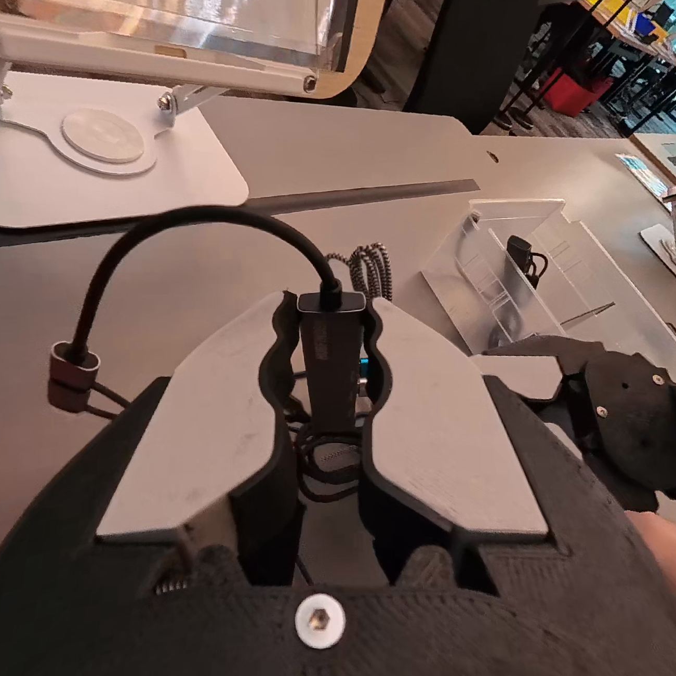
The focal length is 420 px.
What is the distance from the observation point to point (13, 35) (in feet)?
0.604

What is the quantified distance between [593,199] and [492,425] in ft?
3.871

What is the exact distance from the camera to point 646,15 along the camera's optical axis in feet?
13.844

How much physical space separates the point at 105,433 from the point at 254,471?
0.102ft

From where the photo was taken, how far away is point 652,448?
0.684 ft

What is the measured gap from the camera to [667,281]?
0.973 meters

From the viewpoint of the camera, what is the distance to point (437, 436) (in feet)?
0.261

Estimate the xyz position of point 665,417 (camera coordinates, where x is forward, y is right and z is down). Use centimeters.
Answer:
(21.7, 16.8, 4.1)

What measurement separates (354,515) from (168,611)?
271mm

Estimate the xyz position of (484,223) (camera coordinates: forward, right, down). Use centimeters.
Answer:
(47.0, 16.5, -12.8)

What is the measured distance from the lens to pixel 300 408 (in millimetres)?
251

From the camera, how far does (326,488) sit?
29.3cm

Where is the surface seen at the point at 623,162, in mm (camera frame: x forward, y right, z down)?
(1358, 926, -566)

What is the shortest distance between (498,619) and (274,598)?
0.027 meters

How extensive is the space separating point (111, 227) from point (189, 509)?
0.323 meters

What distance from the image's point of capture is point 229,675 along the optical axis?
1.82 inches

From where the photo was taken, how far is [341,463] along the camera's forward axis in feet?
0.735
